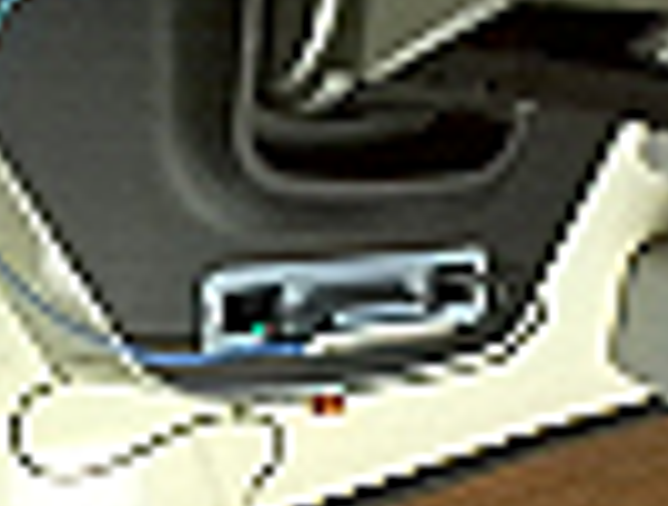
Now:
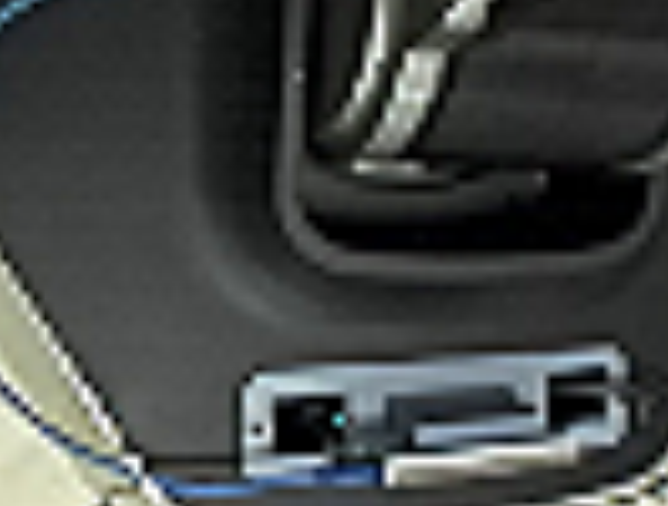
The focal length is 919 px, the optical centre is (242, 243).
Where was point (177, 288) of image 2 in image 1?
[153, 206]
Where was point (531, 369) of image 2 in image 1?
[418, 266]
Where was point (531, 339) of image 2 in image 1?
[419, 239]
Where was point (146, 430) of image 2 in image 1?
[128, 314]
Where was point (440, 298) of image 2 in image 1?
[351, 212]
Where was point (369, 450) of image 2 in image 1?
[298, 328]
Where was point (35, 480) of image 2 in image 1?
out of view
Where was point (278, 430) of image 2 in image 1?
[227, 314]
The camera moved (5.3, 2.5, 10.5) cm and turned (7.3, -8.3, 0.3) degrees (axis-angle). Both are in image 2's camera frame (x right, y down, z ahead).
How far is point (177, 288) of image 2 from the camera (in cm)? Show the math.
In image 1: (153, 206)
Lens distortion: small
With the camera's turn undone = (153, 206) rotated by (-7.3, 8.3, -0.3) degrees = (287, 324)
Disparity in x = 287 - 177 = 110 px
Pixels from centre = 287 - 242 = 45 px
Depth = (focal length * move right - pixels from centre * move ahead) / disparity = (919 * 5.3 - 45 * 10.5) / 110 = (4870.7 - 472.5) / 110 = 4398.2 / 110 = 40.0 cm
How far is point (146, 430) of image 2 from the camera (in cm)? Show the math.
In image 1: (128, 314)
Lens distortion: small
With the camera's turn undone = (128, 314) rotated by (-7.3, 8.3, -0.3) degrees = (262, 433)
Disparity in x = 262 - 146 = 116 px
Pixels from centre = 262 - 242 = 20 px
Depth = (focal length * move right - pixels from centre * move ahead) / disparity = (919 * 5.3 - 20 * 10.5) / 116 = (4870.7 - 210) / 116 = 4660.7 / 116 = 40.2 cm
